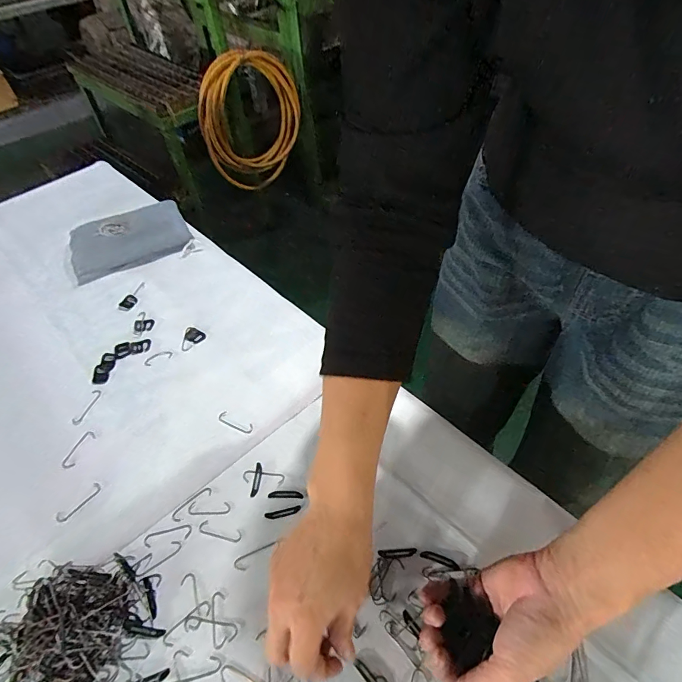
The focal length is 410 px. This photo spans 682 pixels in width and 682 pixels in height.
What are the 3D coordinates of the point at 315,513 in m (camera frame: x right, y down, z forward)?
(-0.017, 0.120, 0.276)

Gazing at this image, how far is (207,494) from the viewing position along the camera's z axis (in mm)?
398

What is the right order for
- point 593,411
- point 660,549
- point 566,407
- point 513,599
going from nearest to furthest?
point 660,549 → point 513,599 → point 593,411 → point 566,407

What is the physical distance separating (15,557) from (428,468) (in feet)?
1.280

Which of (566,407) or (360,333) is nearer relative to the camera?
(360,333)

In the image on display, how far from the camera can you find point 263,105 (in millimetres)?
2241

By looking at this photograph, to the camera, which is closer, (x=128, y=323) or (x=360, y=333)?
(x=360, y=333)

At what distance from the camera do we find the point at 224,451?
428 millimetres

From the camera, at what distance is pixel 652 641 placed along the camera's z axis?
298mm

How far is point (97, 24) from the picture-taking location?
197.7cm

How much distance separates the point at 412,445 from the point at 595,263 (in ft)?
0.768

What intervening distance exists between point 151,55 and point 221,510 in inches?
77.77

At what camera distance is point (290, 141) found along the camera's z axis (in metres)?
1.533

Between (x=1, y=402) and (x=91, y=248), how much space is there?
9.96 inches

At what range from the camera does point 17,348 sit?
0.534 metres

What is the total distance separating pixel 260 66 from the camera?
56.55 inches

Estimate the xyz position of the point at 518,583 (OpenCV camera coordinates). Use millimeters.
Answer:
(121, 166, 267)

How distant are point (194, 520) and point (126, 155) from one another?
5.443ft

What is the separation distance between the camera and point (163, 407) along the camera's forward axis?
466mm

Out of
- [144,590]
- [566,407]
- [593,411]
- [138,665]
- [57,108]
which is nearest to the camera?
[138,665]

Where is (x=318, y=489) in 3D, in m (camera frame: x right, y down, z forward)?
(-0.015, 0.104, 0.281)

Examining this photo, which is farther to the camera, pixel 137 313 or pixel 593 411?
pixel 137 313

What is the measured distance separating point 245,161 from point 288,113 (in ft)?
0.712
